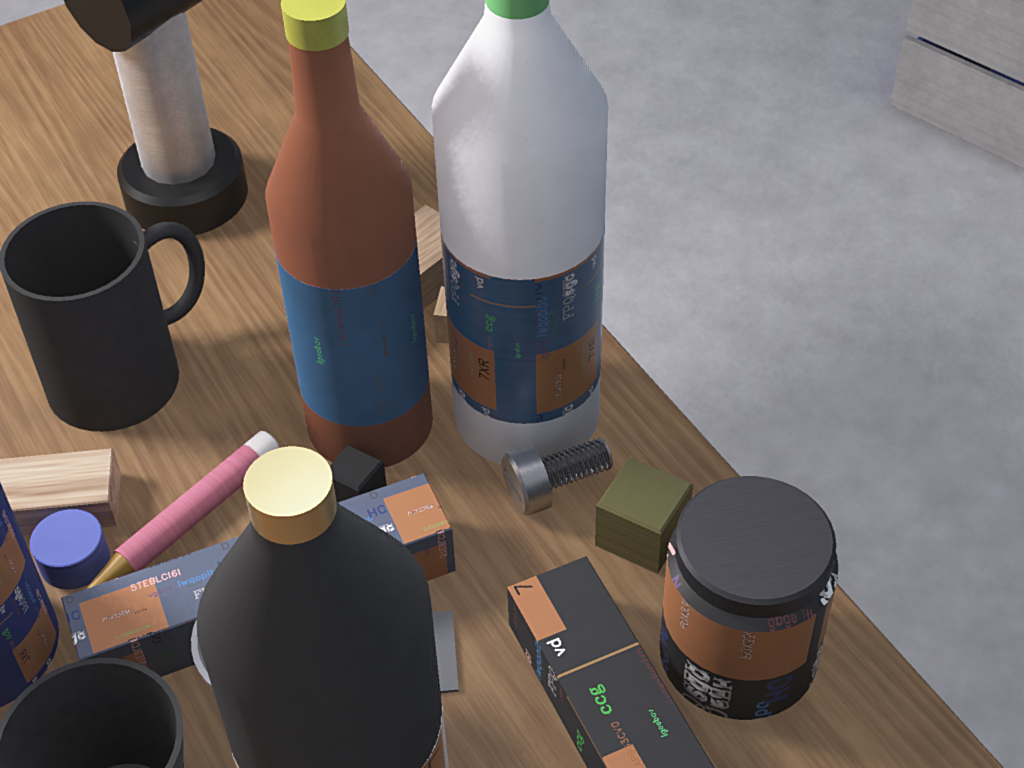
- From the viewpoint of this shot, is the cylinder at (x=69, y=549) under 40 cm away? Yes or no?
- No
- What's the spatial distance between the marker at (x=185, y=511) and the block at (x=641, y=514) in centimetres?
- ~25.7 cm
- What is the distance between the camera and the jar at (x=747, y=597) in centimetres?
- ~75.0 cm
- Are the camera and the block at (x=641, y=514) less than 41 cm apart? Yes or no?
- No
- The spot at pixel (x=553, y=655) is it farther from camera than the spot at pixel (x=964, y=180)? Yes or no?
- No
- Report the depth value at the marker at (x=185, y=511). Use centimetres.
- ~90.5 cm
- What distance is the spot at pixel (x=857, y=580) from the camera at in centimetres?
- ~183.0 cm
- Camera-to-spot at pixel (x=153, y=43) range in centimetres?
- ~98.1 cm
